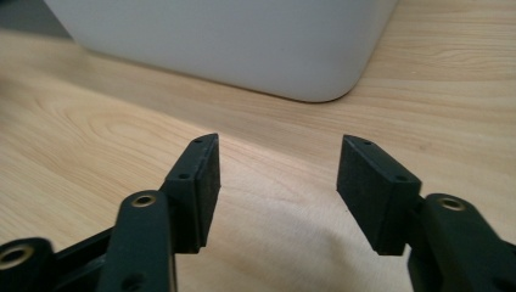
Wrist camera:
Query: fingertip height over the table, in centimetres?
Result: 2.9 centimetres
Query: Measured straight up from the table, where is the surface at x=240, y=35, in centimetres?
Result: 4.6 centimetres
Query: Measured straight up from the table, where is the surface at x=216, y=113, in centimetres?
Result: 0.0 centimetres
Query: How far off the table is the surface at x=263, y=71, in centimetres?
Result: 2.2 centimetres
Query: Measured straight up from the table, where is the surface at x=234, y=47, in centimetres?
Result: 3.7 centimetres
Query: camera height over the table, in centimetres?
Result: 11.9 centimetres
